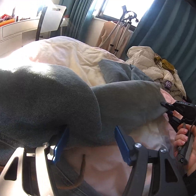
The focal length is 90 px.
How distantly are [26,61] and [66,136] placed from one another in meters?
0.247

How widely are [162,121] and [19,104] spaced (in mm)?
365

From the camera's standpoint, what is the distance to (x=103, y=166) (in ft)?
0.410

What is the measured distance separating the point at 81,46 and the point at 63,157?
397 millimetres

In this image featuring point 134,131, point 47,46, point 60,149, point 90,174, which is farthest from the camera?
point 47,46

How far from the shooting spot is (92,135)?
122 mm

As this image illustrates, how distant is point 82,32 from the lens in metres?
1.163

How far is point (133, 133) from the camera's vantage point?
18.6 cm

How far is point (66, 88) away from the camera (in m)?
0.093

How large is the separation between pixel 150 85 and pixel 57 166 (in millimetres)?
284

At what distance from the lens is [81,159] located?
0.122 meters

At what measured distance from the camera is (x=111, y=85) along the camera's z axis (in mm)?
165

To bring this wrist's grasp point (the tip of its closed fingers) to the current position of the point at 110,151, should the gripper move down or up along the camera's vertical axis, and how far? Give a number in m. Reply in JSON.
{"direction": "down", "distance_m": 0.053}

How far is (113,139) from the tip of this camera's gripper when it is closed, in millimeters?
51

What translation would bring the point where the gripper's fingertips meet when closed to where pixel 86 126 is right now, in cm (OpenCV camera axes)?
(-0.4, -0.7, -1.8)

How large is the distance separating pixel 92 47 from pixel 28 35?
39.61 inches

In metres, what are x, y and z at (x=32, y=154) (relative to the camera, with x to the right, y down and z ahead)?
(-0.058, 0.050, 0.055)

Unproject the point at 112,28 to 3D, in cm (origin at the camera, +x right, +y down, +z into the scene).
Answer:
(21.4, -92.4, 96.4)

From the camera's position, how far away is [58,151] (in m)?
0.069

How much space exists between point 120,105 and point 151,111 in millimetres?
116

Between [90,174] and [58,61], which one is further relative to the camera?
[58,61]

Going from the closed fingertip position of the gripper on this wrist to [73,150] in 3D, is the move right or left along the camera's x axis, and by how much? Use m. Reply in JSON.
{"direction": "left", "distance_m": 0.028}

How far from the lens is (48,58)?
0.236 m

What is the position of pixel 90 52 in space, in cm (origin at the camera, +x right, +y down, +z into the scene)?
(-2.6, -18.6, 34.4)

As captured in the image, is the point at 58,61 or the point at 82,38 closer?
the point at 58,61

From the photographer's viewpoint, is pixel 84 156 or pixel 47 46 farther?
pixel 47 46

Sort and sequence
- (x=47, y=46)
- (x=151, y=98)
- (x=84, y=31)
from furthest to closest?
(x=84, y=31) → (x=47, y=46) → (x=151, y=98)
